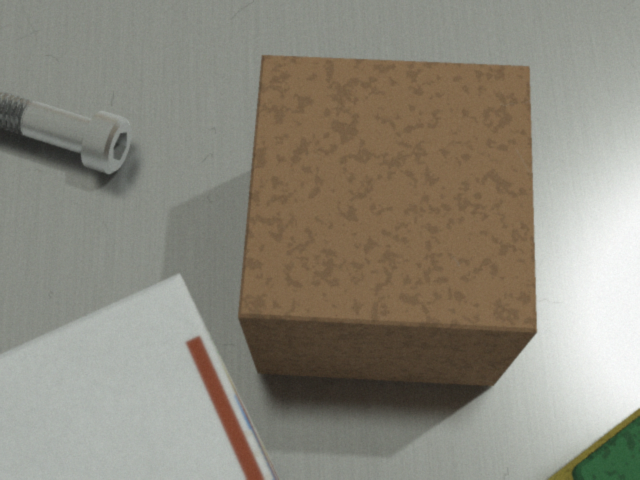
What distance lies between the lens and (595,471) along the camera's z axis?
224mm

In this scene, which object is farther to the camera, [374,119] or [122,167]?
[122,167]

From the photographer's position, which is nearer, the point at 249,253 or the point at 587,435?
the point at 249,253

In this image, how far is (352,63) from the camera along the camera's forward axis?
0.237m

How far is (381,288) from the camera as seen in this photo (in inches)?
8.46

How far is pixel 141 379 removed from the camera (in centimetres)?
10.2

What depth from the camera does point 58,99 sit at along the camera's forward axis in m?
0.305

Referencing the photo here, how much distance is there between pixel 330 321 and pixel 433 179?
44mm

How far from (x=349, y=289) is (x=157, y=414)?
0.118 meters

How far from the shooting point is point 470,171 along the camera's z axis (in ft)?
0.739

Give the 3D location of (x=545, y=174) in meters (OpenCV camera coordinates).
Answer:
(0.073, -0.021, 0.293)

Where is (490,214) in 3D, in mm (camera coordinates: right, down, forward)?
(41, -6, 221)

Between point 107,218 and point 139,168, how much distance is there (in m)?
0.020

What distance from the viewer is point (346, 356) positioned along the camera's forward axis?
244 mm

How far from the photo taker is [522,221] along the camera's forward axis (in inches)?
8.68

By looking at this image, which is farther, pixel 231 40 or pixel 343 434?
pixel 231 40

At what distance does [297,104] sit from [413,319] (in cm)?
6.3

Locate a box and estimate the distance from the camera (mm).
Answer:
(390, 220), 221 mm
